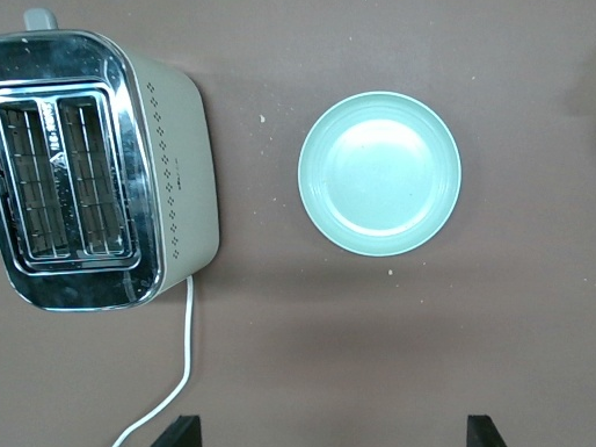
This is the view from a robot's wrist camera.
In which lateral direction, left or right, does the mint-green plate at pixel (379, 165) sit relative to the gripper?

right

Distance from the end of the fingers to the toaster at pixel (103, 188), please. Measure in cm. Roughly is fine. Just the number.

37

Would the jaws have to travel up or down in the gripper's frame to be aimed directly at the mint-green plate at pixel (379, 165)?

up

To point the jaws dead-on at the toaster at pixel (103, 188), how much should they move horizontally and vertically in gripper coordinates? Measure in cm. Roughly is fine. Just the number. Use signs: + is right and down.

(-24, -10)

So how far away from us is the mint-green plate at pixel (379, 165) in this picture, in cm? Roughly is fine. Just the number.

56

